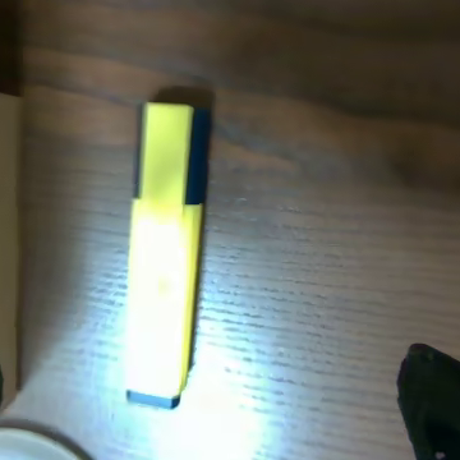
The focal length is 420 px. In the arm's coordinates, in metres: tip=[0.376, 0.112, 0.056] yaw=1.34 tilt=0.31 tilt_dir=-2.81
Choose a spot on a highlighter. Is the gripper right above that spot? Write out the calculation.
Highlighter: pixel (162, 281)
Where the gripper would land: (225, 291)
Gap right in the image ≈ -0.022 m
Gap up in the image ≈ 0.006 m
Image right, in the arm's axes = (cos(yaw), sin(yaw)) = (cos(1.34), sin(1.34)) = (0.229, 0.973)
Image up, in the arm's axes = (-sin(yaw), cos(yaw)) = (-0.973, 0.229)
Move = gap right · image right + gap up · image up = -0.022 · (0.229, 0.973) + 0.006 · (-0.973, 0.229) = (-0.011, -0.020) m
Goal = tip + move = (0.376, 0.112) + (-0.011, -0.020) = (0.365, 0.092) m
Distance to move = √((-0.011)² + (-0.020)²) = 0.023 m
Lined up (within 0.02 m)? 0.023 ≥ 0.02, so no
